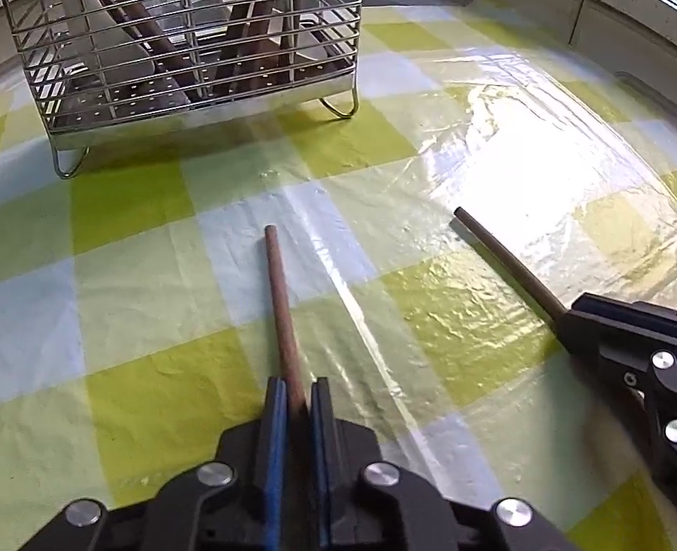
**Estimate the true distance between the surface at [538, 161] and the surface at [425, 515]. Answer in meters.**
0.208 meters

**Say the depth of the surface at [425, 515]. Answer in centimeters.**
6.7 centimeters

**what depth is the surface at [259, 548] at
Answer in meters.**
0.063 meters

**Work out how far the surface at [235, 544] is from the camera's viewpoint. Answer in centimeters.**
6.2 centimeters

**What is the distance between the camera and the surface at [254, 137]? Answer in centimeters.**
20.6 centimeters

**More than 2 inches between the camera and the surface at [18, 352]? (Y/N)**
Y

